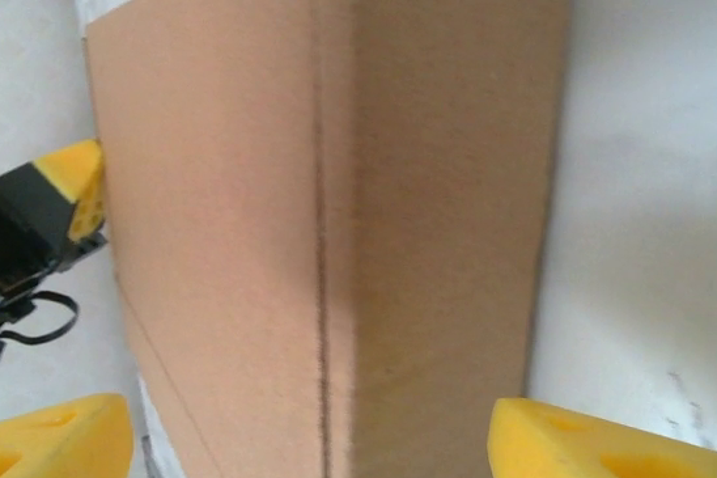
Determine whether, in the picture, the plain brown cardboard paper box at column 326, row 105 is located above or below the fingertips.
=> above
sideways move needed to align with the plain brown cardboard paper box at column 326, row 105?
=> right: 2 mm
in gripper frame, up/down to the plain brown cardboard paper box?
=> up: 55 mm
